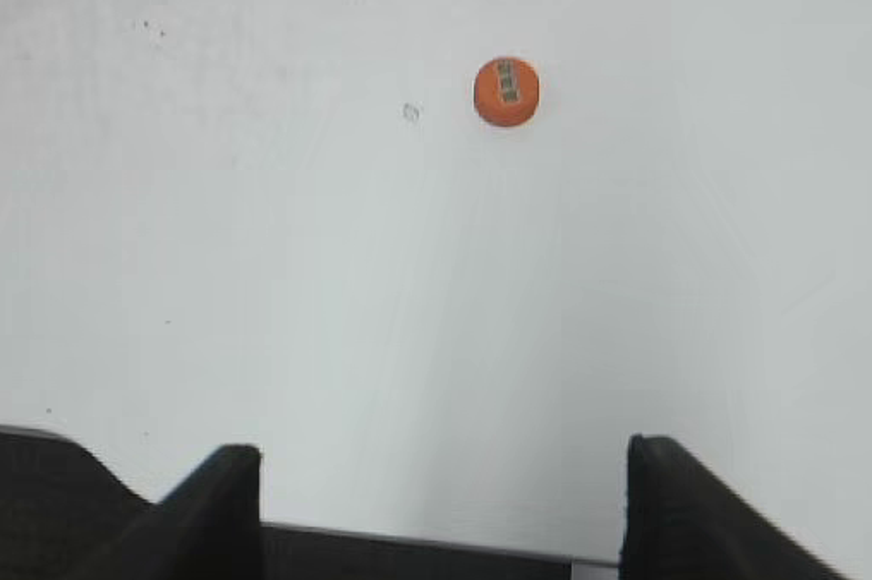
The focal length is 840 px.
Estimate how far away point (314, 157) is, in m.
0.370
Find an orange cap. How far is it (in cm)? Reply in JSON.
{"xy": [507, 86], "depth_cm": 36.9}
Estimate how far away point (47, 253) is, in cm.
35.2
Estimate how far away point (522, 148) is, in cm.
37.3
